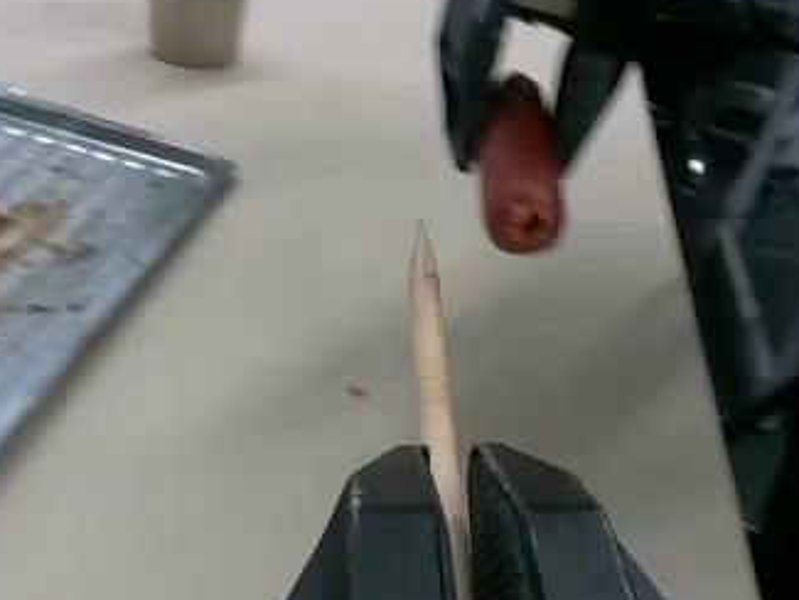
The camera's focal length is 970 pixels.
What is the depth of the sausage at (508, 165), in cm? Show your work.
Physical size ≈ 1.9 cm
Edge pixels: (478, 169), (561, 160)
Apparent size = √((561 − 478)² + (169 − 160)²) = 83 px
Depth = focal length × physical size ÷ apparent size = 970 × 1.9 ÷ 83 = 22.2 cm
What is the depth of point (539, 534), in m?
0.074
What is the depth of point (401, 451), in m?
0.093
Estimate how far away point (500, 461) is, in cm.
8.6
